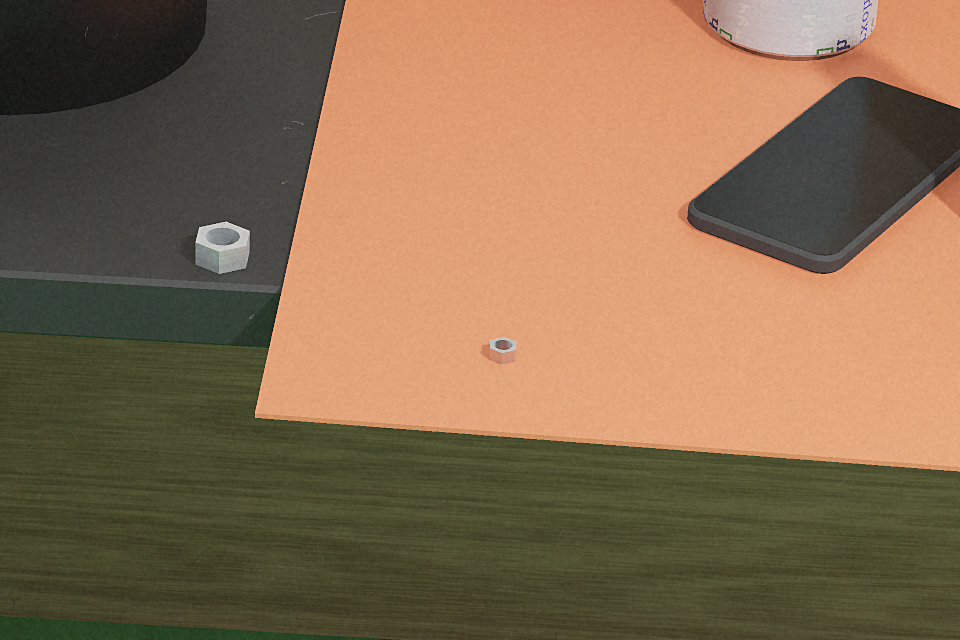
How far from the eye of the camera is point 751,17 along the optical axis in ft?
5.038

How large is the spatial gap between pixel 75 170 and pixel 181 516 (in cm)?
85.9

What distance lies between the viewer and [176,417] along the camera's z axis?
2.245m

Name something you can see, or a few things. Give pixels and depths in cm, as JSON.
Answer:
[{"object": "phone", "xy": [834, 176], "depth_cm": 144.8}]

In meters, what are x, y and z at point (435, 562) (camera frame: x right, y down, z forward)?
(-0.028, 0.152, 2.296)

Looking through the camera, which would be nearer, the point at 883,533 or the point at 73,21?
the point at 73,21

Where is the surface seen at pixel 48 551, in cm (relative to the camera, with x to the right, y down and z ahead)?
(-27.1, 14.6, 230.4)

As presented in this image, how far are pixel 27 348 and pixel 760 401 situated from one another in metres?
0.973

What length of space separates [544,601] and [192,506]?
0.230 m

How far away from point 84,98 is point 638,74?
0.231 metres

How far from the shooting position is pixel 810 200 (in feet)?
4.696

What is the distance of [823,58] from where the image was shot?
154.6cm

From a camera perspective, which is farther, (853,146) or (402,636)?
(402,636)

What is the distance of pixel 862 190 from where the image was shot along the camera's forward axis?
144.0cm

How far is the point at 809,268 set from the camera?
140.0 centimetres

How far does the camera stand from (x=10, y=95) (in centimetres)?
147.5

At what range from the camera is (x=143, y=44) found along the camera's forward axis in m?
1.492

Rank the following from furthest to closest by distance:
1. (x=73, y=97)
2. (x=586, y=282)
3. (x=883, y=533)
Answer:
1. (x=883, y=533)
2. (x=73, y=97)
3. (x=586, y=282)
